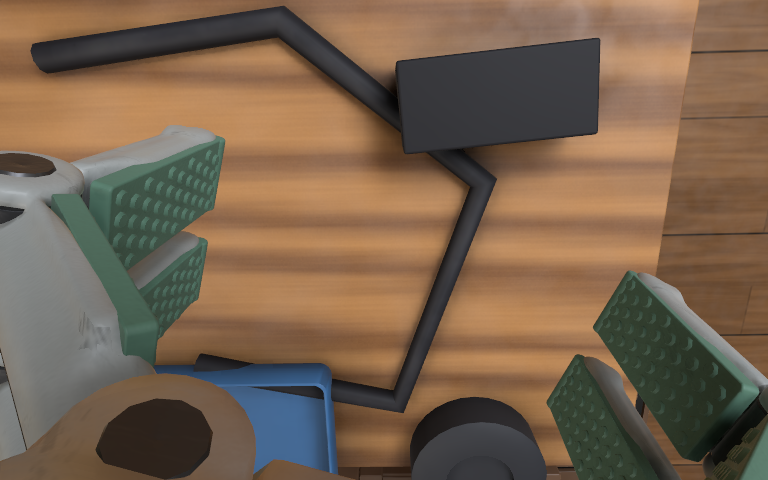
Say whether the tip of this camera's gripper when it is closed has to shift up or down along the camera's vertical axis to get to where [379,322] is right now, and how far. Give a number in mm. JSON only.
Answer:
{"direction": "down", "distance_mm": 60}

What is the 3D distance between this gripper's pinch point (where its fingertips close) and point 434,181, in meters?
0.239

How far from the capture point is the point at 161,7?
32.4cm

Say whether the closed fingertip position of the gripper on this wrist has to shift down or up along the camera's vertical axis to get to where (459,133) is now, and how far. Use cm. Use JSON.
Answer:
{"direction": "up", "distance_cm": 8.4}

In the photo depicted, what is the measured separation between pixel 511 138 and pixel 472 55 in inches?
2.33

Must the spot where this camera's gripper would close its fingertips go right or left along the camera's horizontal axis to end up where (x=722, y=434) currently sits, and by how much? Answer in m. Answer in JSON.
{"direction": "right", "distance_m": 0.059}

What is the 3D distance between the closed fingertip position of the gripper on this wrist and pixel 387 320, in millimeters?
271

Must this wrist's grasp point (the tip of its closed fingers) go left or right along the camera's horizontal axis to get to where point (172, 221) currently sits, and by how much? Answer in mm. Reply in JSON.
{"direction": "left", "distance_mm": 53}

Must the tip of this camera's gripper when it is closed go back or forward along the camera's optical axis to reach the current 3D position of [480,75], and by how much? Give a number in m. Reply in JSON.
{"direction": "forward", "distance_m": 0.159}

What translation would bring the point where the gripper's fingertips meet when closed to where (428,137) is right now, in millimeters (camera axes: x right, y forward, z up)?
(24, 170, 81)

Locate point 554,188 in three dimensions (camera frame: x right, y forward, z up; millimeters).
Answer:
(137, 357, 41)

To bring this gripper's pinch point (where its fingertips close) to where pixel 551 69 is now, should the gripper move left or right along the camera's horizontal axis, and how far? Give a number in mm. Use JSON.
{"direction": "right", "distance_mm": 102}

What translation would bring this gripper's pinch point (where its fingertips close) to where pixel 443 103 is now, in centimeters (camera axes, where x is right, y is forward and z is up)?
(3.3, 16.4, 10.2)

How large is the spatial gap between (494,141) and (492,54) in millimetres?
54

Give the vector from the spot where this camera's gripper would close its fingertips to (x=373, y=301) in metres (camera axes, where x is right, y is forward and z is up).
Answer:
(-0.015, 0.259, -0.041)

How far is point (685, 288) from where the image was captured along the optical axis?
1.147 meters

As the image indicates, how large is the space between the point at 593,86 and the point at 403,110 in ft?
0.405

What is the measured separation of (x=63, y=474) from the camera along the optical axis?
1.19 inches

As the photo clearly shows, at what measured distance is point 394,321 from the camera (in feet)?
1.289

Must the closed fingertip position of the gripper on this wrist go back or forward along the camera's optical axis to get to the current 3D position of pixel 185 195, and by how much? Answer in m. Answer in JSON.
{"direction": "back", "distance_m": 0.027}
